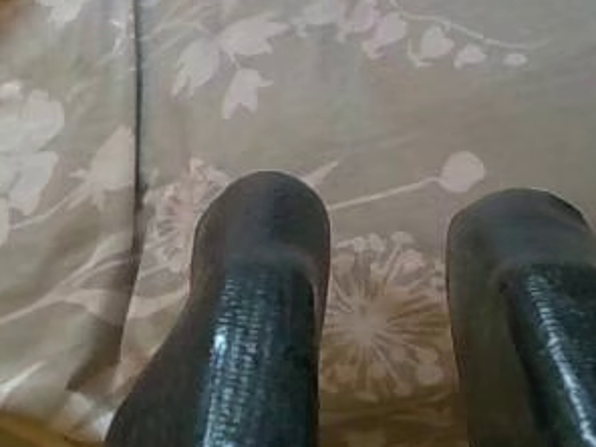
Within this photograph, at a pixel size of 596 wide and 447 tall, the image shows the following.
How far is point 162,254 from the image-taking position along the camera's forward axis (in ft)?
1.442

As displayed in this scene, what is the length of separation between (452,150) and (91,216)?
206mm

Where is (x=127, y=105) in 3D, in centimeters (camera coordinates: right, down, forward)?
(-10.1, -7.0, 48.1)

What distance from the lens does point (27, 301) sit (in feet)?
1.506

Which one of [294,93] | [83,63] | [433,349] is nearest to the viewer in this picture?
[433,349]

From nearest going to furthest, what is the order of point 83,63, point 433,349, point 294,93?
1. point 433,349
2. point 294,93
3. point 83,63

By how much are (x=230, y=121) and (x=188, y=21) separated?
0.274ft

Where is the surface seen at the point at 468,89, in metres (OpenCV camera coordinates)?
(0.085, -0.067, 0.403)

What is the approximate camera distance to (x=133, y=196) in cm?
45.7

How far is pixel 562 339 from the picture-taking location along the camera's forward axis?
0.213ft

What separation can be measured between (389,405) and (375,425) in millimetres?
38

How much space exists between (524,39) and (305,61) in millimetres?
120

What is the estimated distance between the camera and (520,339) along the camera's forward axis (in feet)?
0.222

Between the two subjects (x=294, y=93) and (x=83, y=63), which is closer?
(x=294, y=93)

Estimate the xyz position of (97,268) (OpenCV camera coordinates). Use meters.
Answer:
(-0.110, 0.025, 0.448)

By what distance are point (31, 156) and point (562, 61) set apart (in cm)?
31.4

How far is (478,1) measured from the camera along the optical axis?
42.0 centimetres

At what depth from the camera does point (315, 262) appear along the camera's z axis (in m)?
0.086

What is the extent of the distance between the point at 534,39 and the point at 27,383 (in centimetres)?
32.2

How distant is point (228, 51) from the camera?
471 mm

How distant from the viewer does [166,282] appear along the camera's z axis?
1.419ft

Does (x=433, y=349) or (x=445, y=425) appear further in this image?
(x=445, y=425)

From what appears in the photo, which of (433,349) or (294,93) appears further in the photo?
(294,93)
